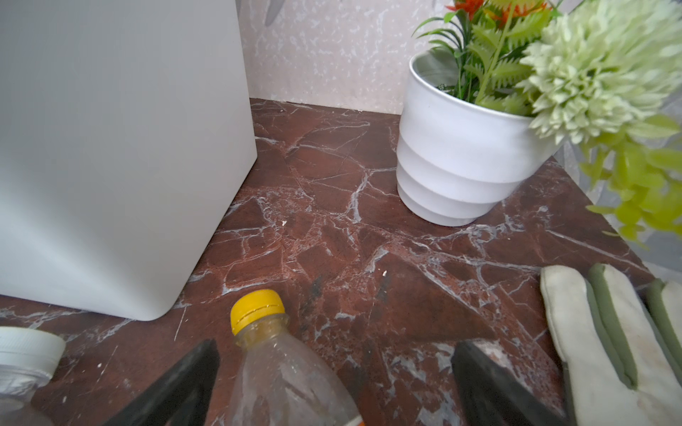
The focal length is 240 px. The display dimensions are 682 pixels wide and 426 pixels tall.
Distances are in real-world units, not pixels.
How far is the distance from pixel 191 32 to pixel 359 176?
7.43 inches

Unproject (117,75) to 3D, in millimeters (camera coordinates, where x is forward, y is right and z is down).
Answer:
(108, -96, -59)

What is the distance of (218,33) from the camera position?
17.4 centimetres

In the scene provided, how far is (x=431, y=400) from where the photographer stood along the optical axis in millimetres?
147

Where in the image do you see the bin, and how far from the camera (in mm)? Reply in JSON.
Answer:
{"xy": [111, 147], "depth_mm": 111}

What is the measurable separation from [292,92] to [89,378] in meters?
0.407

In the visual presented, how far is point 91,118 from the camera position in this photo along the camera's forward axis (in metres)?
0.100

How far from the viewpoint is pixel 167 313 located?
17.1 cm

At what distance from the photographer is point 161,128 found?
13.6 centimetres

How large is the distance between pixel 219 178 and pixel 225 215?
0.039 meters

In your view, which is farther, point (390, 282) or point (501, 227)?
point (501, 227)

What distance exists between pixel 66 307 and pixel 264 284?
13.4 centimetres

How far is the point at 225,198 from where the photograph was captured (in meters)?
0.225

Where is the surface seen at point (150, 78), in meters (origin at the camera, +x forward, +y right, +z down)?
(0.124, -0.094, -0.066)

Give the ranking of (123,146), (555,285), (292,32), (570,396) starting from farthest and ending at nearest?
(292,32) > (555,285) > (570,396) > (123,146)

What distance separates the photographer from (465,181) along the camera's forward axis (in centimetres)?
18.4

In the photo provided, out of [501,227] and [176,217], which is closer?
[176,217]

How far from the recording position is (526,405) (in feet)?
0.202
